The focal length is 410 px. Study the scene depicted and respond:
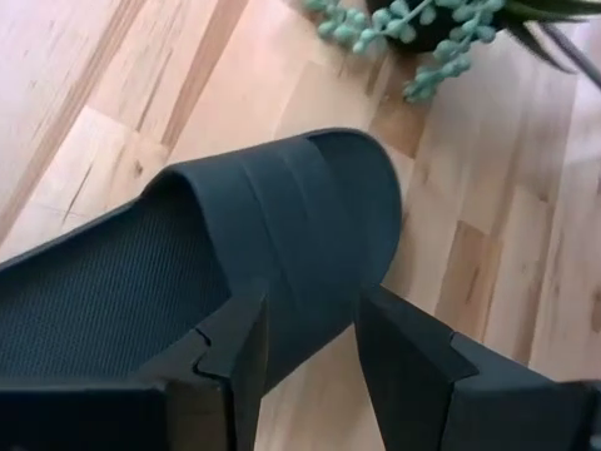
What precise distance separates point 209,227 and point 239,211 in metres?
0.013

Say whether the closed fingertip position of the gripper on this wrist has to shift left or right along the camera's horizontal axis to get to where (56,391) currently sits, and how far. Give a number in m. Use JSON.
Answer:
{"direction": "left", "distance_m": 0.025}

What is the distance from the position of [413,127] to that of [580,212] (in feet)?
0.564

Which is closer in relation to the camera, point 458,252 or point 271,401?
point 271,401

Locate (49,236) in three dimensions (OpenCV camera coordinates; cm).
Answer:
(-11.4, 0.5, 17.9)

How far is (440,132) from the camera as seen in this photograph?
280 millimetres

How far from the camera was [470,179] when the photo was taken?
0.286 meters

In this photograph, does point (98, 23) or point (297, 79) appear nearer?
point (98, 23)

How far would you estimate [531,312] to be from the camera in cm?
29.4

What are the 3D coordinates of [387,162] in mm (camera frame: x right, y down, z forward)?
(46, -33, 217)

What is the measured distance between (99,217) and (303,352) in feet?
0.341

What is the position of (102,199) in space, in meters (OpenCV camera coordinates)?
(-0.095, -0.012, 0.189)

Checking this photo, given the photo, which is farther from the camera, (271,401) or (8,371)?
(271,401)

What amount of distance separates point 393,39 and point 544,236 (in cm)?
18.3

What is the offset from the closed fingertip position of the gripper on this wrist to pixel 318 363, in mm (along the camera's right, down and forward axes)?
(5, 57, 115)

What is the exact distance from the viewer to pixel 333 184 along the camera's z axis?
0.576ft

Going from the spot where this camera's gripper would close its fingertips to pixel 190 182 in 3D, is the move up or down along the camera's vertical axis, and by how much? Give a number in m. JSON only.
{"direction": "up", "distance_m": 0.035}

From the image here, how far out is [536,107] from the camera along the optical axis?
329mm

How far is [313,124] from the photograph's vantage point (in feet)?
0.787

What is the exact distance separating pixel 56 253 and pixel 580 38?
1.459ft

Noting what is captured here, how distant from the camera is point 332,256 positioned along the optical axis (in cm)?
16.8

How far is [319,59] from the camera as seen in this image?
24.7 cm

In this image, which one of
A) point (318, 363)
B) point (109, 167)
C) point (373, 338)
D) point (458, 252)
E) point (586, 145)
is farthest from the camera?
point (586, 145)

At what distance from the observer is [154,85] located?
20.4cm

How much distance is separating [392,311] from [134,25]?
19.7cm

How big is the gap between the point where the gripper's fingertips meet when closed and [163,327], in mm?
96

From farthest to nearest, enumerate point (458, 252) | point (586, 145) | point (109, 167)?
point (586, 145), point (458, 252), point (109, 167)
